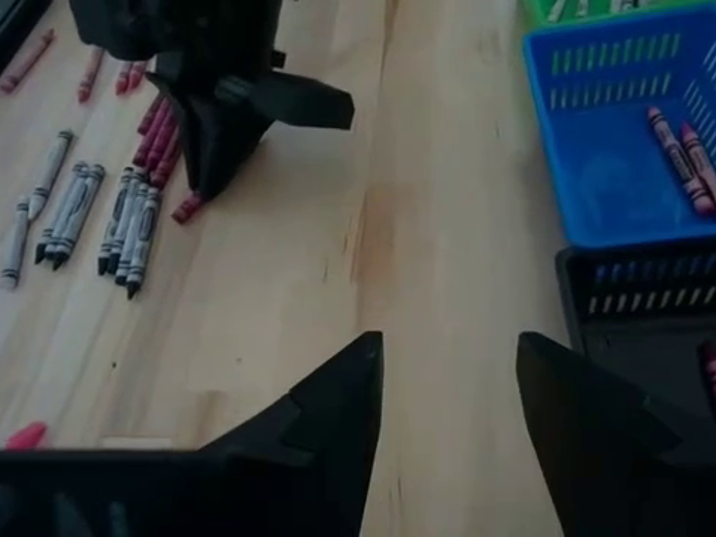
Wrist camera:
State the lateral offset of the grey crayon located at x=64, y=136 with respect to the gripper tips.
298 mm to the left
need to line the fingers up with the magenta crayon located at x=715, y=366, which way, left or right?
right
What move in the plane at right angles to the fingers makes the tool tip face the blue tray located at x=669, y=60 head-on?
144 mm to the right, then 78 mm up
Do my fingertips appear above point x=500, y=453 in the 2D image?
yes
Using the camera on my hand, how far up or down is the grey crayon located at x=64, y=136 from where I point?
27 mm up
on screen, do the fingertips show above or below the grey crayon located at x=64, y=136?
below
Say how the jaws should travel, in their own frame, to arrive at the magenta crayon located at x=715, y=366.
131 mm to the right, then 63 mm down, then 101 mm forward
